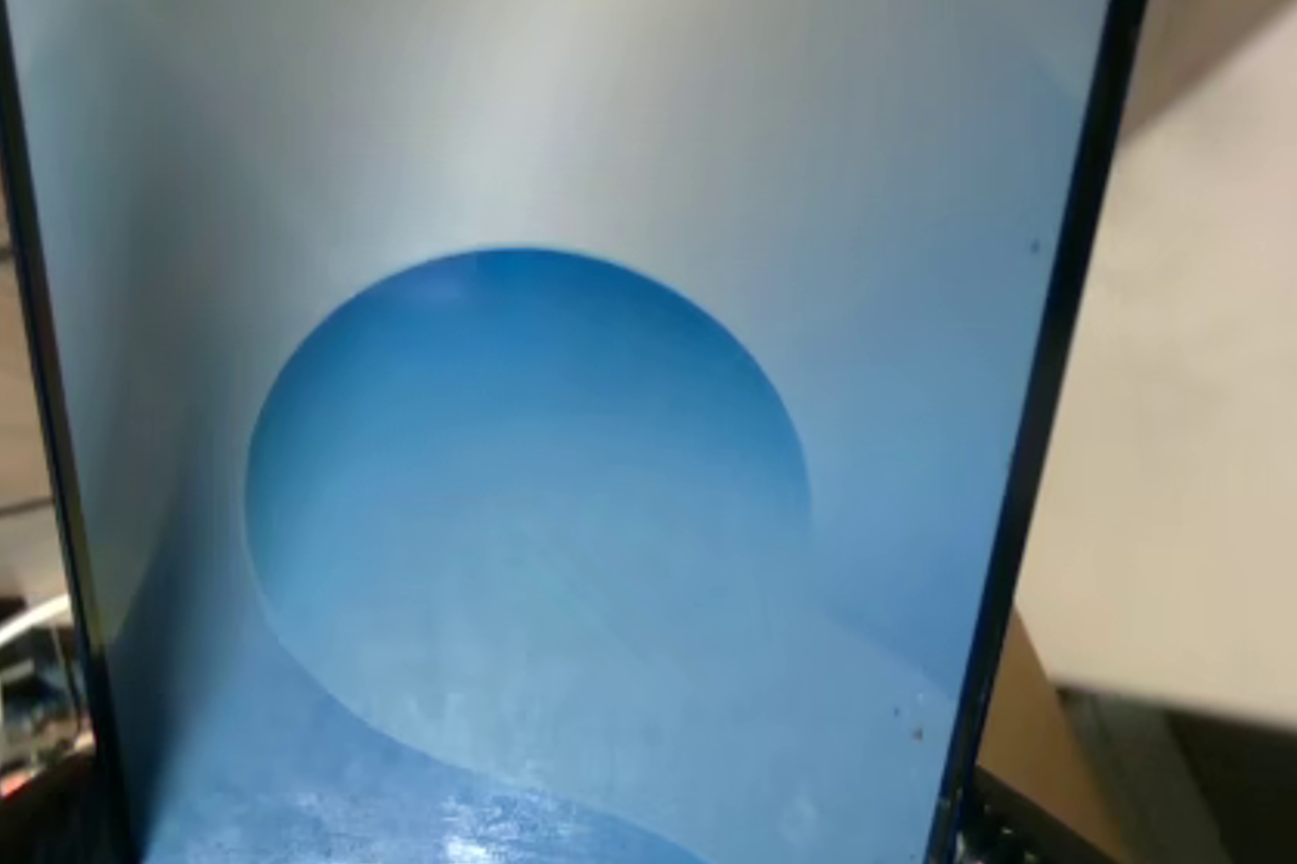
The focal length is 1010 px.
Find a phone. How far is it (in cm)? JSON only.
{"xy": [558, 205], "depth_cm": 6.7}
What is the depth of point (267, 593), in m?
0.078
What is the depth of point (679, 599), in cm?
7.8
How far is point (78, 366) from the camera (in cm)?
7.2
